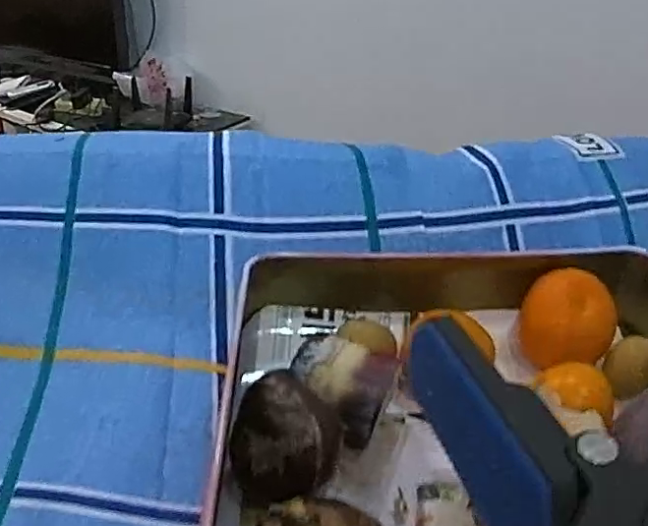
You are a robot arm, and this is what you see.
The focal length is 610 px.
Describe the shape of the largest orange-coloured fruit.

It is round, almost like a ball.

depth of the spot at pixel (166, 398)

approximately 24 centimeters

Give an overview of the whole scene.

An open container holding several fruits rests on a blue cloth with striped lines, and a blue and dark grey gripper part reaches in over it. Behind the cloth are a plain pale wall and a cluttered dark table.

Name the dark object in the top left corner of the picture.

A black screen

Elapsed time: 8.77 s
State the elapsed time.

8.77 s

